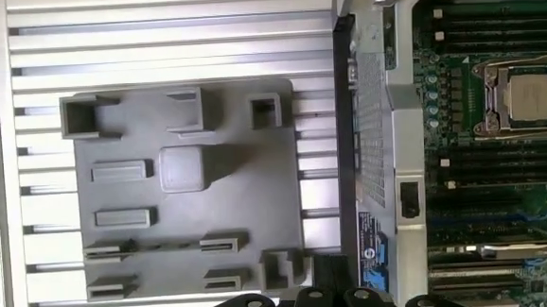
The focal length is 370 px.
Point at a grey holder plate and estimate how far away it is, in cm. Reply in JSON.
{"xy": [187, 183], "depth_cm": 22.8}
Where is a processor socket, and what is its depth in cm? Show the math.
Location: (528, 91)
Endpoints: (523, 58), (526, 138)
Apparent span = √((526 - 523)² + (138 - 58)²) = 80 px
True span ≈ 7.5 cm
Depth = focal length × true span / apparent span = 370 × 7.5 / 80 = 34.7 cm
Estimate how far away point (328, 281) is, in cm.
12.4
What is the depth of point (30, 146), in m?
0.375
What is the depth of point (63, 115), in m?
0.327
